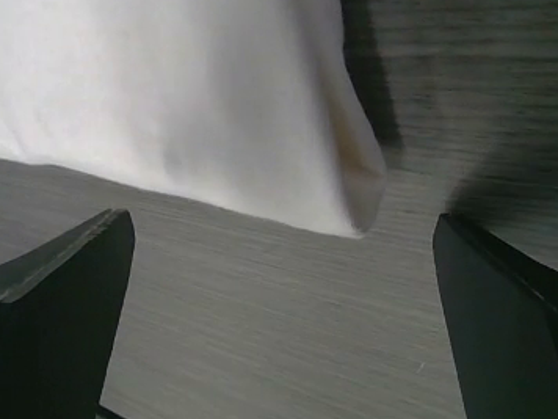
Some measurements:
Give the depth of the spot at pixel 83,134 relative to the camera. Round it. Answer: 0.18 m.
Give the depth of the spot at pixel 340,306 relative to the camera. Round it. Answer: 0.20 m.
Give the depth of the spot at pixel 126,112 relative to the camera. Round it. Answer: 0.16 m.
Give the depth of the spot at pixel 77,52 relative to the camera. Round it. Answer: 0.16 m.
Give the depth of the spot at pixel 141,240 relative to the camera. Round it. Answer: 0.25 m.
